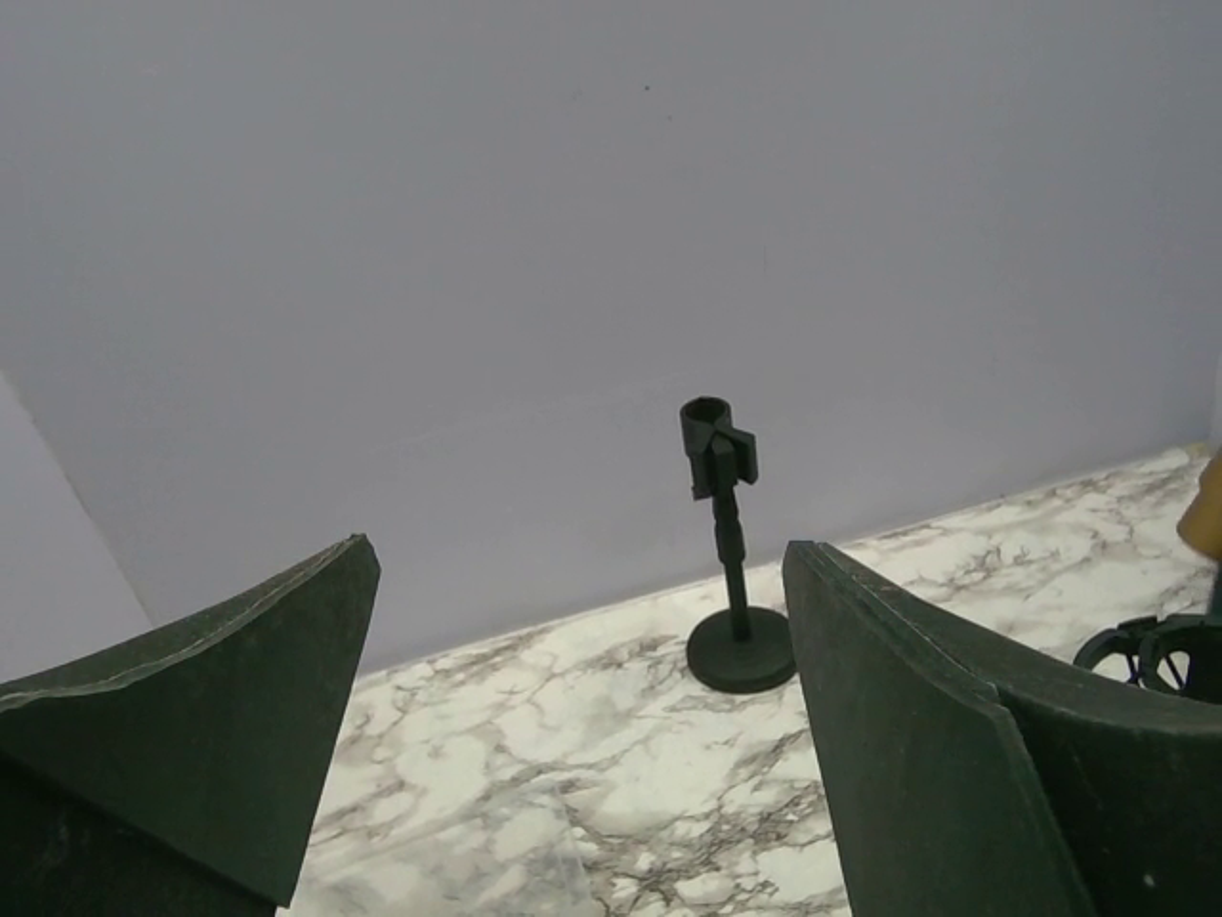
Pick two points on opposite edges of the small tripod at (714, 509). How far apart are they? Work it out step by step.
True size ≈ 26.1 cm
Endpoints: (695, 400), (746, 692)
Size in pixels = √((746 − 695)² + (692 − 400)²) = 296 px
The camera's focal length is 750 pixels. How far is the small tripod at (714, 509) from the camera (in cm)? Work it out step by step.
Depth = focal length × true size ÷ size in pixels = 750 × 26.1 ÷ 296 = 66.1 cm
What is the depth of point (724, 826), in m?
0.548
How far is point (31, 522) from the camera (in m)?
0.589
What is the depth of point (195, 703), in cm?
8.8
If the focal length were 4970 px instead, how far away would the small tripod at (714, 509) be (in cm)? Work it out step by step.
Depth = focal length × true size ÷ size in pixels = 4970 × 26.1 ÷ 296 = 438.2 cm
